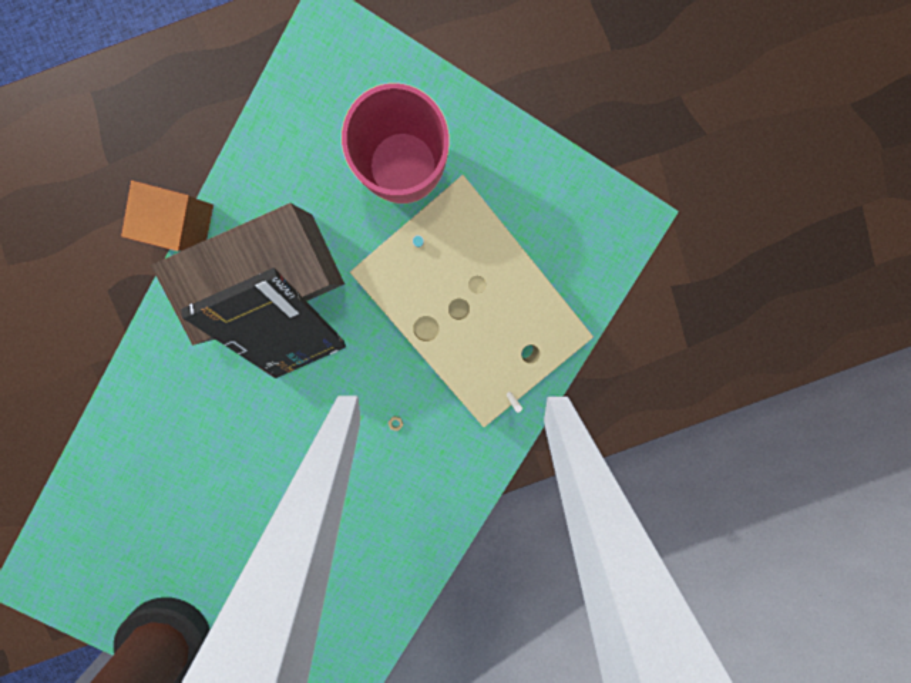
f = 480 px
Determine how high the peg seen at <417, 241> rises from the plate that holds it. ~1 centimeter
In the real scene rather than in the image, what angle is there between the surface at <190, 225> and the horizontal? ~89 deg
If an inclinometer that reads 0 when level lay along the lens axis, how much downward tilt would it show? ~83 deg
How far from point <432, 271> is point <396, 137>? ~13 centimeters
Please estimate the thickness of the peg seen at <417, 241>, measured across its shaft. ~1 centimeter
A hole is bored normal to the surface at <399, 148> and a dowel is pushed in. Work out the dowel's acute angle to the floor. ~90 deg
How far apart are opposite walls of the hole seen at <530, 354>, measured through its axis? ~2 centimeters
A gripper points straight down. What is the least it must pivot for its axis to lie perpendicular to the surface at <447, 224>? ~0 deg
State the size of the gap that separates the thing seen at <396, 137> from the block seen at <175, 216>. ~14 centimeters
